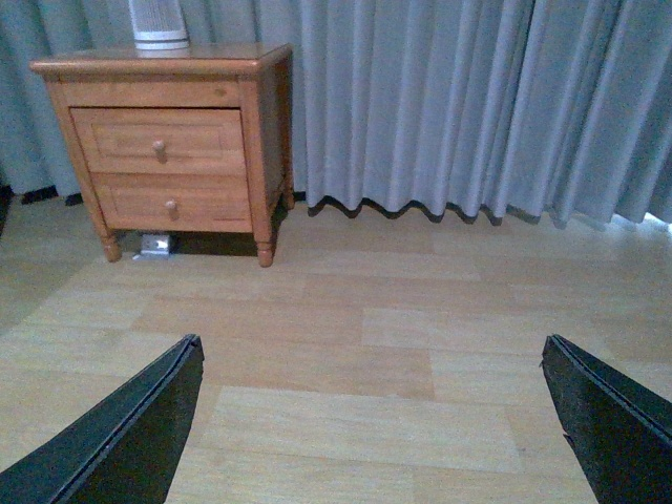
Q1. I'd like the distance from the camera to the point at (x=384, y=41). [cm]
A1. 101.6 centimetres

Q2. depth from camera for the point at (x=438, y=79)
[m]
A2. 1.050 metres

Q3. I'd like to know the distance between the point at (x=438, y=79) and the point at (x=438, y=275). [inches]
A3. 19.7 inches

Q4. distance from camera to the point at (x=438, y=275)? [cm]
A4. 109.4 centimetres

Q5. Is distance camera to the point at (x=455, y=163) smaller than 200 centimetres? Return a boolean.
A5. true

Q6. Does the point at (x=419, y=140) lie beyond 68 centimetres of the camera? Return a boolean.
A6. true

